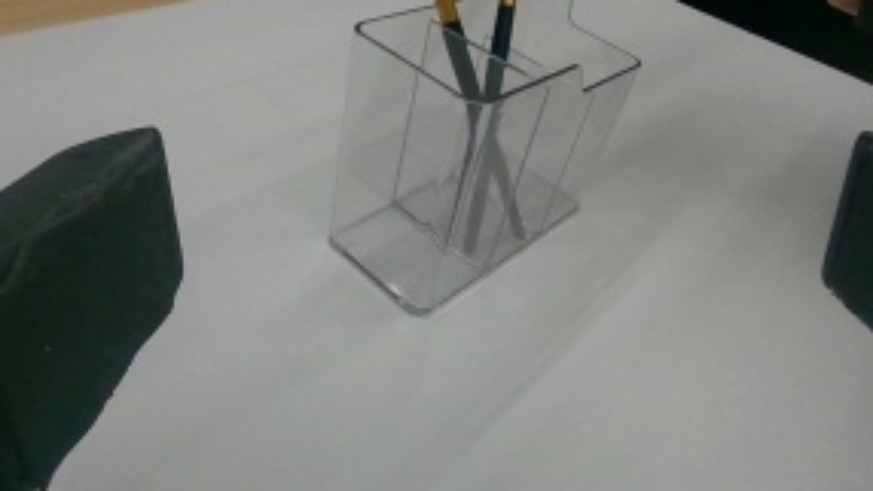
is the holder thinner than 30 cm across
Yes.
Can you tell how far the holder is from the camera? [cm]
22.3
